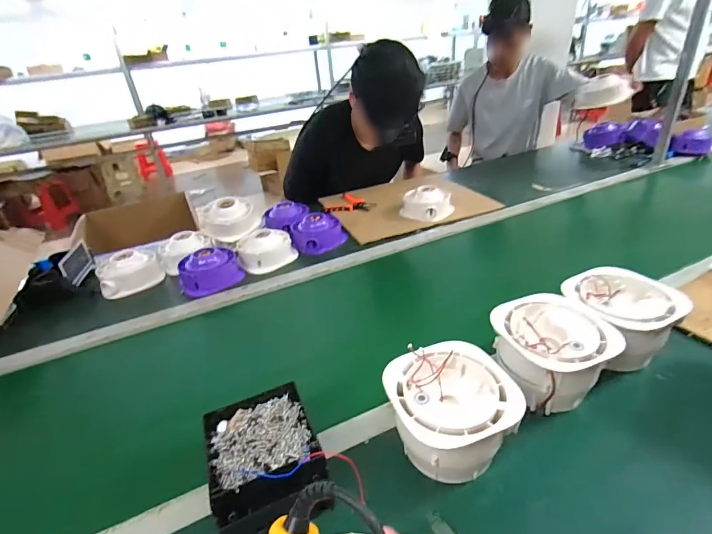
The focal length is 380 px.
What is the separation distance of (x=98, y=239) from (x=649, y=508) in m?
1.98

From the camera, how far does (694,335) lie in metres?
0.60

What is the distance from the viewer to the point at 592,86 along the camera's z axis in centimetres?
121.6

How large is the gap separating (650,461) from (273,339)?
2.654 feet

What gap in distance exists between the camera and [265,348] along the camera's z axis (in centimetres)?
101.4

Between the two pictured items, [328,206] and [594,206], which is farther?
[594,206]

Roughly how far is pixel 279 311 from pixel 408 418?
678 mm

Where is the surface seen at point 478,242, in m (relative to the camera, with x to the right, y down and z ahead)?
(0.652, -0.132, 2.028)

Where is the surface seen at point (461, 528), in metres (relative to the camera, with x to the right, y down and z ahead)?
(0.111, 0.275, 0.403)

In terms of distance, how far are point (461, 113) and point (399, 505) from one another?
1.81m

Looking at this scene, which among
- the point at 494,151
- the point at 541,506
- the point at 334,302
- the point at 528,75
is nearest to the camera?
the point at 541,506

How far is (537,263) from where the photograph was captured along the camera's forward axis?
1897 mm

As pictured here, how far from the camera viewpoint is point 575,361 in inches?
18.54

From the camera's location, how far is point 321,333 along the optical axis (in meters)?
1.13

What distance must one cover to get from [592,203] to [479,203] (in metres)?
0.90

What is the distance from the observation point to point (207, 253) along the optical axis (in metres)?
0.88

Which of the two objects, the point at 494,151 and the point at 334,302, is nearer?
the point at 334,302

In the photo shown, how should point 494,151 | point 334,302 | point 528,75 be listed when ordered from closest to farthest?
point 334,302
point 528,75
point 494,151

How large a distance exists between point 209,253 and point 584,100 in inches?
48.84

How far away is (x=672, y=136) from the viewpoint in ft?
4.76

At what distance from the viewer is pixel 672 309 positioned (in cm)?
52.5

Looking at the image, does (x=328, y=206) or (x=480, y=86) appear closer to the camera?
(x=328, y=206)

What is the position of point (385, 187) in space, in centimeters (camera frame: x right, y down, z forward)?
(9.7, -26.3, 125.7)
